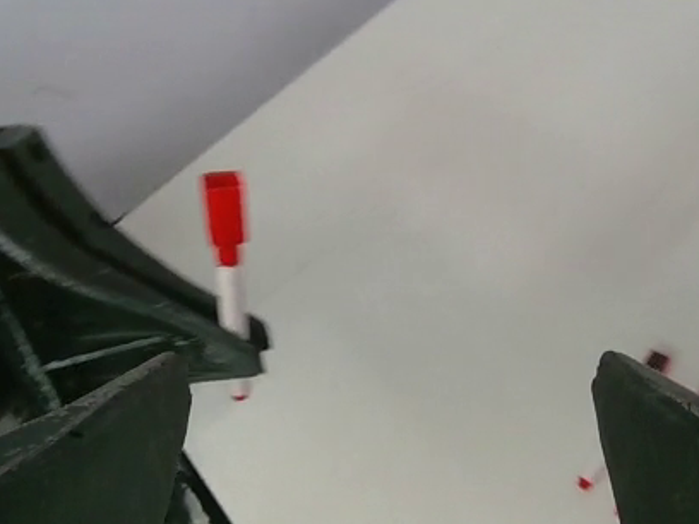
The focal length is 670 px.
- please estimate depth for the surface at [0, 309]
Report lengths in inches.
- 9.4 in
- Judging from the image, how far is the surface at [307, 447] from the surface at [554, 324], in inches?
- 8.0 in
- Give the depth of the surface at [369, 38] relative to the camera. Report lengths in inches.
- 30.0 in
- Looking at this photo, what's the depth of the surface at [11, 422], in inches?
- 10.1 in
- Please estimate how far the surface at [636, 283] lies from the surface at [369, 38]. Report lengths in inches.
- 17.1 in
- Which sits closer to the camera, the surface at [307, 447] or the surface at [83, 494], in this frame?
- the surface at [83, 494]
- Say whether the surface at [554, 324] is located less than 9.7 in from the camera that shot this. (yes/no)
- no
